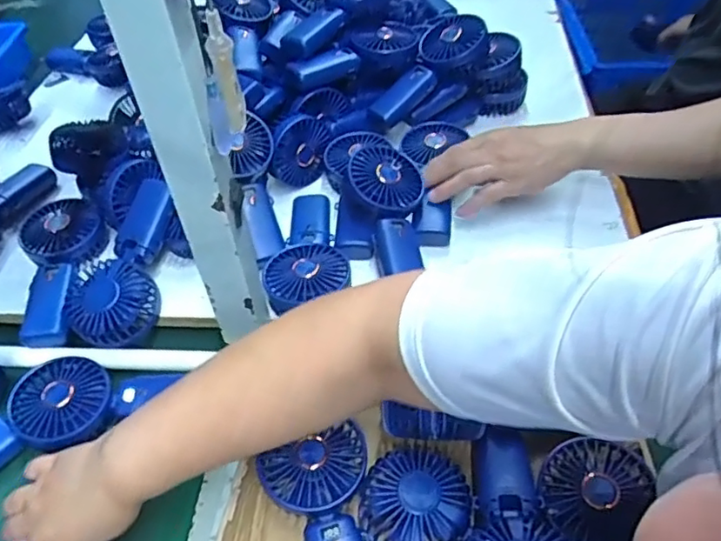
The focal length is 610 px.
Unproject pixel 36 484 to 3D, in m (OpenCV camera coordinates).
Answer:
(-0.245, 0.162, 0.457)

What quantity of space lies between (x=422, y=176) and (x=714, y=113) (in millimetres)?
308

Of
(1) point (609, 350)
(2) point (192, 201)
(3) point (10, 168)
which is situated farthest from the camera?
(3) point (10, 168)

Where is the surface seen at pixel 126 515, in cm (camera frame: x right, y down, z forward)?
(-16.6, 17.4, 42.9)

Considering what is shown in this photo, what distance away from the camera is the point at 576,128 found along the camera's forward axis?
25.66 inches

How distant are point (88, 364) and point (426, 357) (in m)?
0.378

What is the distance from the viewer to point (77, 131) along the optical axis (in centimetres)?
69.7

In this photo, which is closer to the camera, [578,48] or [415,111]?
[415,111]

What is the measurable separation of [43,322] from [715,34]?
93.8 centimetres

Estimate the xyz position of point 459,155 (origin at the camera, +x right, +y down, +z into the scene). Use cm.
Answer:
(10.8, -12.6, 66.2)

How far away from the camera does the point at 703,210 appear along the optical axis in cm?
75.4

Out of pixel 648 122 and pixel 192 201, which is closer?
pixel 192 201

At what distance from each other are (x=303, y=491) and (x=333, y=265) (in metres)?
0.224

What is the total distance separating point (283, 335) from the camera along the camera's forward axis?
39.8 centimetres

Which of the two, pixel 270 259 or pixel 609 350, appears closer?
pixel 609 350

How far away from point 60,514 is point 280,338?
0.693 feet

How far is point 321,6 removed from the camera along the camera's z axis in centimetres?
79.1

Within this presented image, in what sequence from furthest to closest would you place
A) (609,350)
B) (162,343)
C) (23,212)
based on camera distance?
(23,212) → (162,343) → (609,350)

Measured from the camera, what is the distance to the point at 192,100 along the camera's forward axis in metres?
0.385

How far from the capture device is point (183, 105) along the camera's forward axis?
0.388 meters

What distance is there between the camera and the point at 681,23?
49.27 inches

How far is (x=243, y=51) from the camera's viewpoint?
2.502 feet

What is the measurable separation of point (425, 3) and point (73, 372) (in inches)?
31.58
